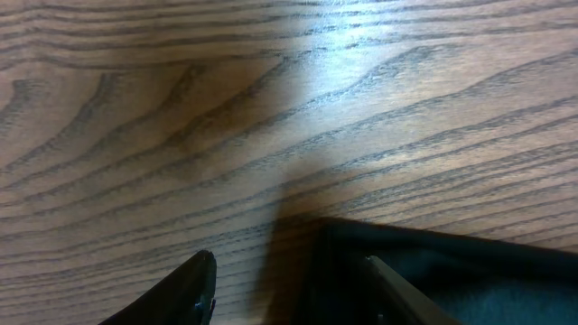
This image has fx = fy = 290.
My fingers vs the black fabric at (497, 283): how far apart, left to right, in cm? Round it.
10 centimetres to the right
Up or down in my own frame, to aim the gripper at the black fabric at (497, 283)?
down
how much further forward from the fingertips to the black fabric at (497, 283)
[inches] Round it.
1 inch
